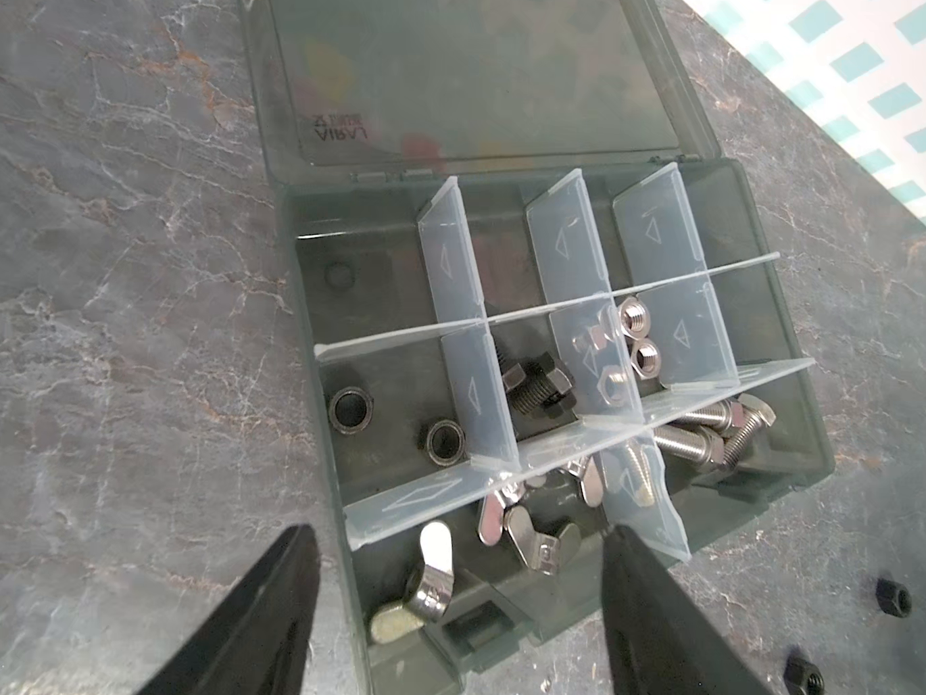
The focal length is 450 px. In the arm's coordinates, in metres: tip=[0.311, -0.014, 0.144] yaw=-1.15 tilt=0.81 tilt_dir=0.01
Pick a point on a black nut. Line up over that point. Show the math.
Black nut: at (805, 682)
Where the gripper would land: (339, 482)
Gap right in the picture ≈ 0.294 m
Gap up in the picture ≈ -0.124 m
Picture right, in the arm's axes = (cos(yaw), sin(yaw)) = (cos(-1.15), sin(-1.15)) = (0.408, -0.913)
Picture up, in the arm's axes = (-sin(yaw), cos(yaw)) = (0.913, 0.408)
Move = gap right × picture right + gap up × picture up = 0.294 × (0.408, -0.913) + (-0.124) × (0.913, 0.408) = (0.007, -0.319) m
Target = tip + move = (0.311, -0.014) + (0.007, -0.319) = (0.318, -0.333) m
Length of the move = √(0.007² + (-0.319)²) = 0.319 m
Already lined up (within 0.02 m)? 0.319 ≥ 0.02, so no
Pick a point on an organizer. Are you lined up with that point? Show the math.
Organizer: at (503, 178)
Where the gripper would land: (339, 482)
Gap right in the picture ≈ 0.065 m
Gap up in the picture ≈ 0.138 m
Picture right, in the arm's axes = (cos(yaw), sin(yaw)) = (cos(-1.15), sin(-1.15)) = (0.408, -0.913)
Picture up, in the arm's axes = (-sin(yaw), cos(yaw)) = (0.913, 0.408)
Move = gap right × picture right + gap up × picture up = 0.065 × (0.408, -0.913) + 0.138 × (0.913, 0.408) = (0.153, -0.003) m
Target = tip + move = (0.311, -0.014) + (0.153, -0.003) = (0.464, -0.017) m
Length of the move = √(0.153² + (-0.003)²) = 0.153 m
Lined up (within 0.02 m)? 0.153 ≥ 0.02, so no
